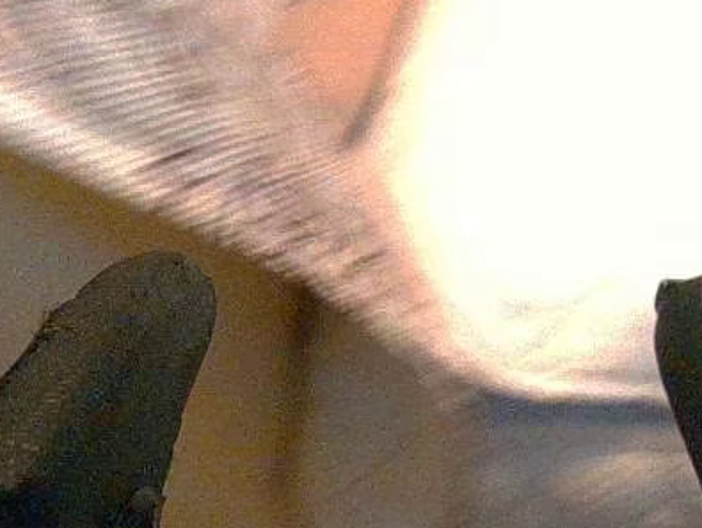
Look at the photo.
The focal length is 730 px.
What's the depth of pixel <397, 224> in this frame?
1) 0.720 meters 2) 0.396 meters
2
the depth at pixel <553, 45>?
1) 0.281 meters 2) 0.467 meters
2
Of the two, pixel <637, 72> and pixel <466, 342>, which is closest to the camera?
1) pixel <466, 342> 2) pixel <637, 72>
1
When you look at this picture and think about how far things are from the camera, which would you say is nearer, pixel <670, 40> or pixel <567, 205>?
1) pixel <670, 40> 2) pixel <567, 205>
2
